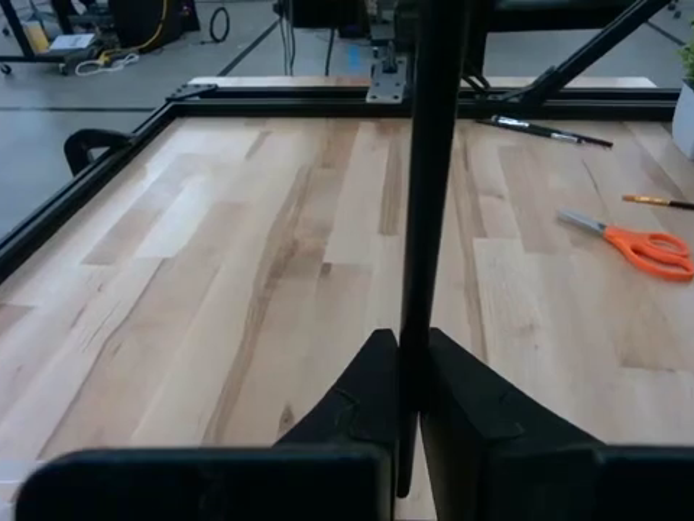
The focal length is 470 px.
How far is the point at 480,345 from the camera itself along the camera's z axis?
0.328m

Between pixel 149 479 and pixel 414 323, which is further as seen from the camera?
pixel 414 323

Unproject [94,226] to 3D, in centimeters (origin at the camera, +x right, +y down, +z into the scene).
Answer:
(-25.2, -3.4, 47.6)

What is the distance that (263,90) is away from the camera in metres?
0.706

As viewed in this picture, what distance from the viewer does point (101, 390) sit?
0.317m

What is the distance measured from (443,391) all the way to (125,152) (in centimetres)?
60.0

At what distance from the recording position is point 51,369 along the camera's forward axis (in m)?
0.333

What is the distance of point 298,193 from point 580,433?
464 mm

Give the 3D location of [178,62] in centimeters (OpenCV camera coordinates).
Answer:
(-140.7, -165.1, 396.3)

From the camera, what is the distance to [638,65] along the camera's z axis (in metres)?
2.742

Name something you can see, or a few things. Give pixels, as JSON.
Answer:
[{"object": "thin dark stick", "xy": [414, 172]}]

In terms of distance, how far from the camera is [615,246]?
40.4cm

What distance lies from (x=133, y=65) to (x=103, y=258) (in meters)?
4.202

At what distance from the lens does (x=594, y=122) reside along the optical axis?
0.610 meters

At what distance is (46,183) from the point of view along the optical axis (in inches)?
96.47

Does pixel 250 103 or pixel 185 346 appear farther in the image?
pixel 250 103

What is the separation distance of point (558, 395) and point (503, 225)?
19.2 centimetres

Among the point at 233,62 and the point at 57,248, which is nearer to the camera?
the point at 57,248
